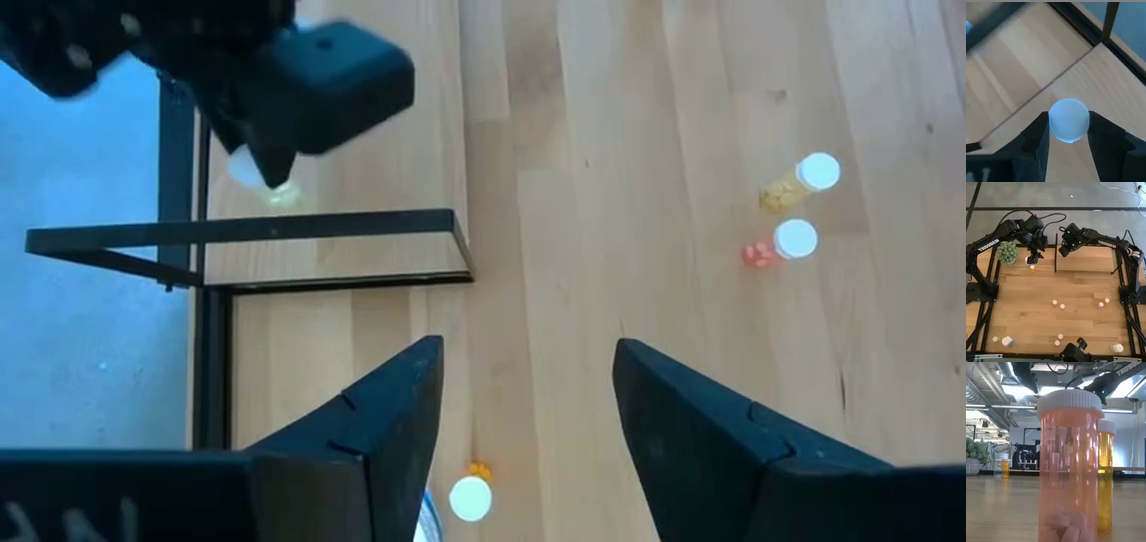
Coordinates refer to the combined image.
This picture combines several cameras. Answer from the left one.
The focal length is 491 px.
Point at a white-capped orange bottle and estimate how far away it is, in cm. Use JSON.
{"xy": [472, 495], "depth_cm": 32.2}
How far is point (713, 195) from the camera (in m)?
0.41
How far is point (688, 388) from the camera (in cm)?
7.7
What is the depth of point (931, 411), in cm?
36.9
